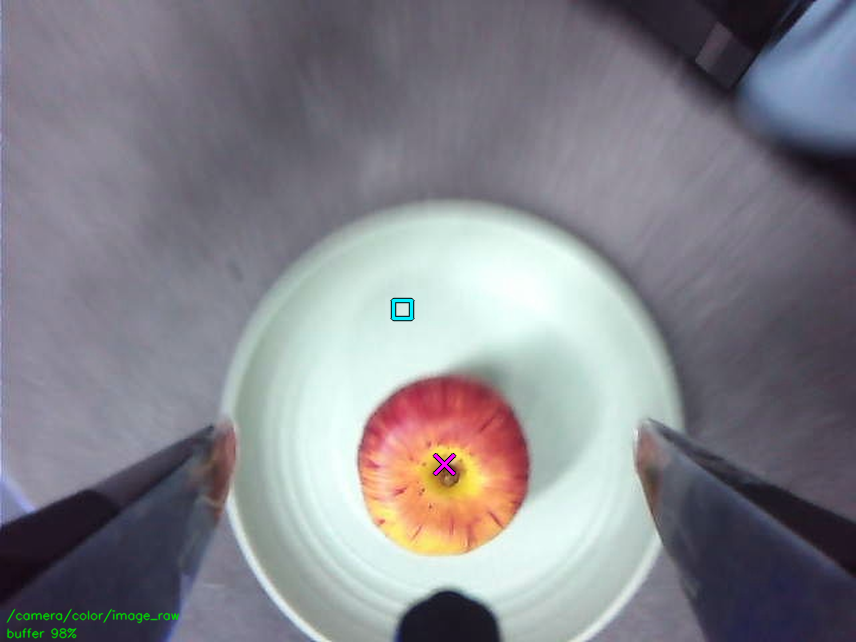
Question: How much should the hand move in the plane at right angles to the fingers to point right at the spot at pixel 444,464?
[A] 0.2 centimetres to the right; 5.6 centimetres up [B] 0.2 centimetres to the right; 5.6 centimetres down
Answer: [B]

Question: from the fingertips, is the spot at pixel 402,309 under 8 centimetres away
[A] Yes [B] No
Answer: [B]

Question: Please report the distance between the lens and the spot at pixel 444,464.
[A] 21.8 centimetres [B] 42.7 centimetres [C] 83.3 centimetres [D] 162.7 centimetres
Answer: [A]

